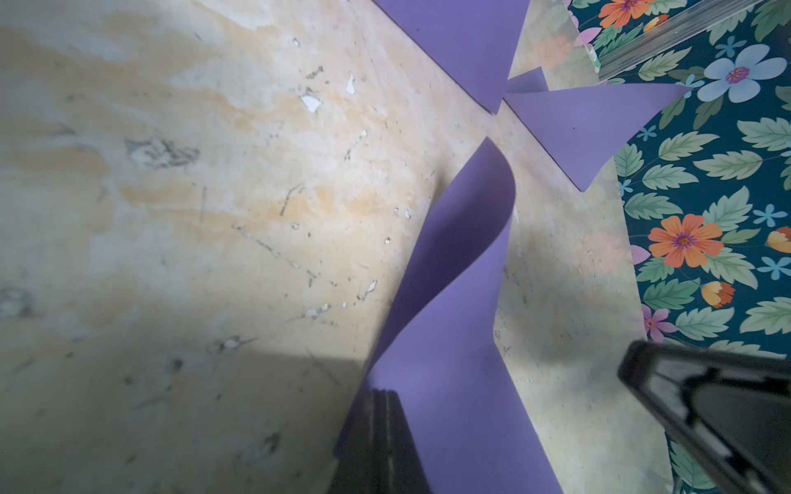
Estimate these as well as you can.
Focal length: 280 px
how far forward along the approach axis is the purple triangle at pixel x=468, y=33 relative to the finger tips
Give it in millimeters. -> Around 133 mm.
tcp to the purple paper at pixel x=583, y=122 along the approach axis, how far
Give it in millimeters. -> Around 223 mm.
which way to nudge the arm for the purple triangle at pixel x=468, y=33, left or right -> Right.
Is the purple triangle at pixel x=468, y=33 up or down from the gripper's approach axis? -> Up.
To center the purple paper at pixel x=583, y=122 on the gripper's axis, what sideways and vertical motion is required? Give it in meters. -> 0.191 m to the right / 0.069 m up.
